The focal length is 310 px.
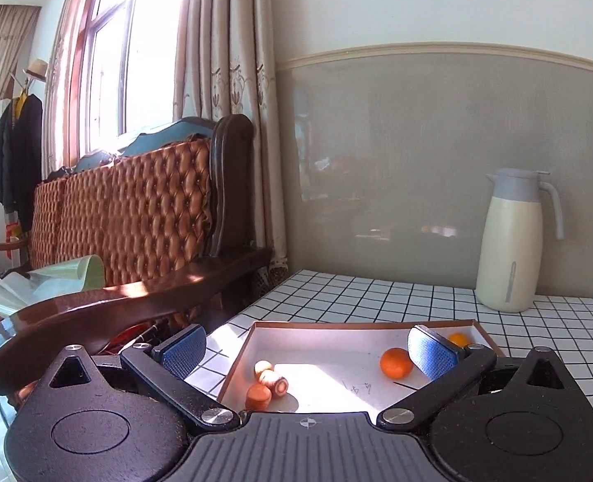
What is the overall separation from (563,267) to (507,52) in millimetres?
522

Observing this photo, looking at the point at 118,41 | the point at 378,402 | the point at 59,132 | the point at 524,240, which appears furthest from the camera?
the point at 59,132

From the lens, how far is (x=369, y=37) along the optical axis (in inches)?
25.24

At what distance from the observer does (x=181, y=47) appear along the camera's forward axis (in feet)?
2.525

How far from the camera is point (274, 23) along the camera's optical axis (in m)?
0.743

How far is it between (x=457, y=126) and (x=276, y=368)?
0.613m

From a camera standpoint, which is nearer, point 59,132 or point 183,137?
point 183,137

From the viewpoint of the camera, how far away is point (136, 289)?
463 millimetres

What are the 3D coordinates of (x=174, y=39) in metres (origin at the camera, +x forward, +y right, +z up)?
(0.810, -0.411, 0.672)

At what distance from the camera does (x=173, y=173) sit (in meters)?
0.743

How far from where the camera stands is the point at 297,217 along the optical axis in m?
0.824

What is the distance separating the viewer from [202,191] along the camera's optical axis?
0.697 meters

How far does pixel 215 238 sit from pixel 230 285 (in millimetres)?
113

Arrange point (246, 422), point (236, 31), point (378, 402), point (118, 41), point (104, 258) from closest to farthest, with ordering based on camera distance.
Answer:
point (246, 422) → point (378, 402) → point (236, 31) → point (104, 258) → point (118, 41)

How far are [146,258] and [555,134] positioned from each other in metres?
1.064

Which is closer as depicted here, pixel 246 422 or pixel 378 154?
pixel 246 422

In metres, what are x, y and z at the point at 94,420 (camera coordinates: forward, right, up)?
(0.049, -0.046, -0.039)

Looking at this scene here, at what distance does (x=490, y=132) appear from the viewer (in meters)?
0.558

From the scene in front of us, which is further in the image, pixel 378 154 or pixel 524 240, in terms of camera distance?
pixel 378 154

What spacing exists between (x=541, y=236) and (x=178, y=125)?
94.1 cm

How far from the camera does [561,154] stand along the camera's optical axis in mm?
480

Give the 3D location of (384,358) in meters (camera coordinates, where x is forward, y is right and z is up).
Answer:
(0.359, 0.110, -0.149)

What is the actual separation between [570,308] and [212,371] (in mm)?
708
